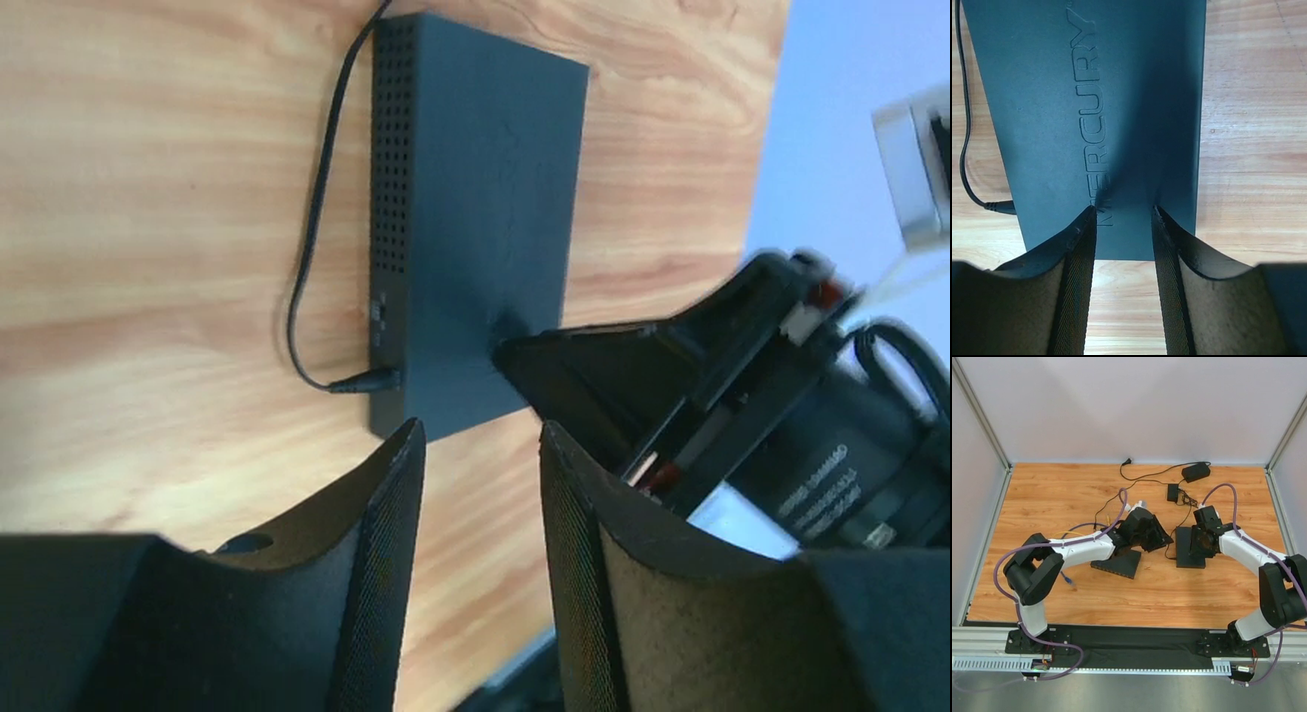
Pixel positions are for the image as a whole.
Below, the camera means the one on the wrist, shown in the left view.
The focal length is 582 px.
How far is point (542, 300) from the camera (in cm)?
27.4
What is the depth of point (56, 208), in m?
0.150
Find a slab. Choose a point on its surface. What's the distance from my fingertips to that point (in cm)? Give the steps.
Where the fingertips would meet: at (480, 439), depth: about 14.9 cm
Slab: at (475, 193), depth: about 22.4 cm
Ahead = object depth - fingertip depth = 22.4 - 14.9 = 7.5 cm
Right of the fingertips: about -0.2 cm
Down from the fingertips: about -8.5 cm
Straight-line distance = sqrt(ahead^2 + right^2 + down^2) = sqrt(7.5^2 + (-0.2)^2 + (-8.5)^2) = 11.3 cm
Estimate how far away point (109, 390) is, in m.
0.170
